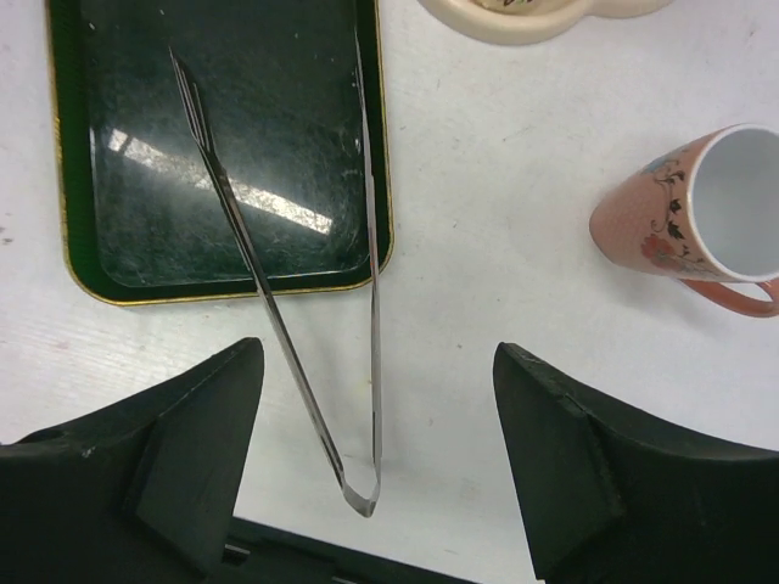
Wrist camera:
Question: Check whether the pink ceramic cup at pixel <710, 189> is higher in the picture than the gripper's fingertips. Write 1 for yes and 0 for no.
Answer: 1.

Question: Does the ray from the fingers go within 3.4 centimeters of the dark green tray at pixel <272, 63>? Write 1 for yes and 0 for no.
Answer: 0

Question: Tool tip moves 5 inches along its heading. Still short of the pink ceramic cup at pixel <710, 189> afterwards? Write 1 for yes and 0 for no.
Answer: 1

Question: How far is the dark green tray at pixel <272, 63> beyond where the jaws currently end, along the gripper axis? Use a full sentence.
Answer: The dark green tray at pixel <272, 63> lies ahead of the gripper tips, along the gripper axis, by 214 millimeters.

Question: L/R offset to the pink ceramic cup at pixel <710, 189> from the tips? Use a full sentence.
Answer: Centering the tool tip on the pink ceramic cup at pixel <710, 189> calls for a sideways translation of 203 millimeters right.

